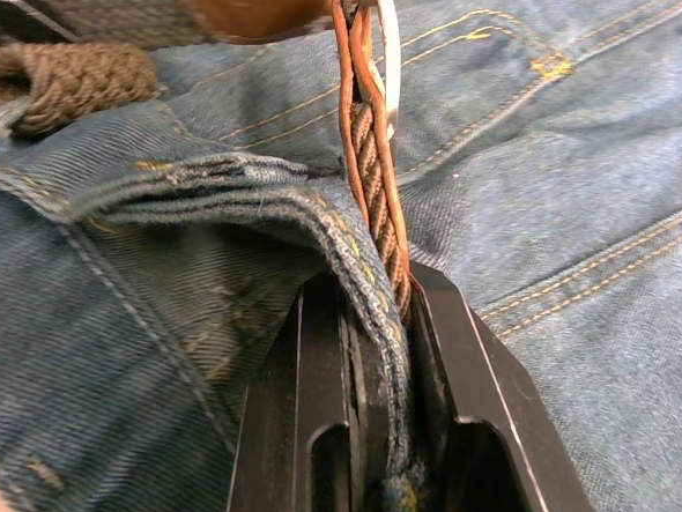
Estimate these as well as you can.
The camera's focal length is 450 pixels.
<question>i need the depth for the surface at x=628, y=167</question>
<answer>Somewhere near 5.3 in.</answer>
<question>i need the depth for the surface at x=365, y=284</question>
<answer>Somewhere near 2.7 in.</answer>
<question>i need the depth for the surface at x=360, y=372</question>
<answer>Somewhere near 2.5 in.</answer>
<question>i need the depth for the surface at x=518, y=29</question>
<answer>Somewhere near 6.5 in.</answer>
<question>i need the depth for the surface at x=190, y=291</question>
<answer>Somewhere near 3.6 in.</answer>
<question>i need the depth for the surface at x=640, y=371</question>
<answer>Somewhere near 4.2 in.</answer>
